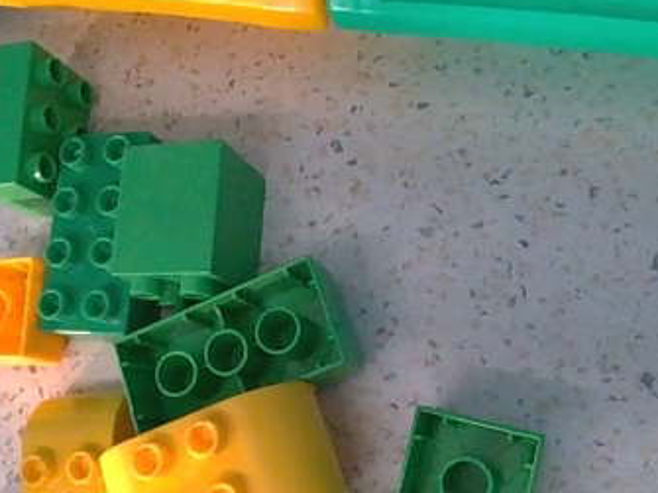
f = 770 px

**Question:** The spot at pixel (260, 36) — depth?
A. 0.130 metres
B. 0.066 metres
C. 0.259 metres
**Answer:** C

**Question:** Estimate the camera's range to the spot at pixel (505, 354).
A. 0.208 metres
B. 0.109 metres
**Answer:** A

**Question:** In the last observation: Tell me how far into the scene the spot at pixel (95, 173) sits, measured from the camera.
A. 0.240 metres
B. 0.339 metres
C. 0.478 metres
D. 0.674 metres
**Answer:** A

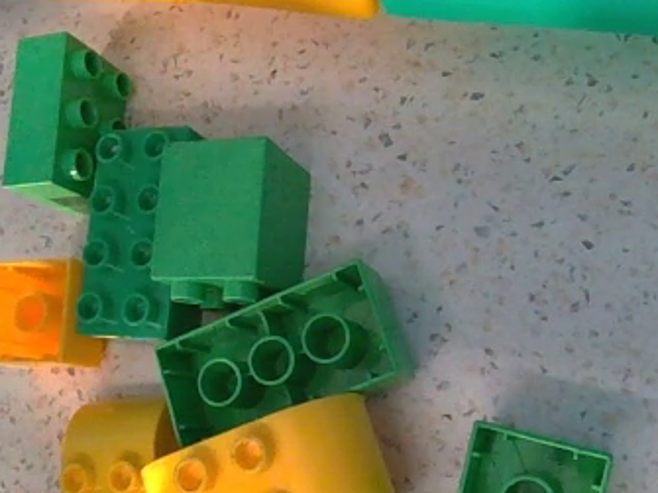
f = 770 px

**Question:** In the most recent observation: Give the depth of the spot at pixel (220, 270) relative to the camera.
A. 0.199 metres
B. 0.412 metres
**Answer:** A

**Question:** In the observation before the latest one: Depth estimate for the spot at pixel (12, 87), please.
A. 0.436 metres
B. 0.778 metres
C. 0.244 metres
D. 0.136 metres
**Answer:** C

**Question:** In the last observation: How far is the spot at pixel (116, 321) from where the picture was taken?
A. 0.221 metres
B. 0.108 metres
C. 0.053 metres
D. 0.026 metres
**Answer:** A

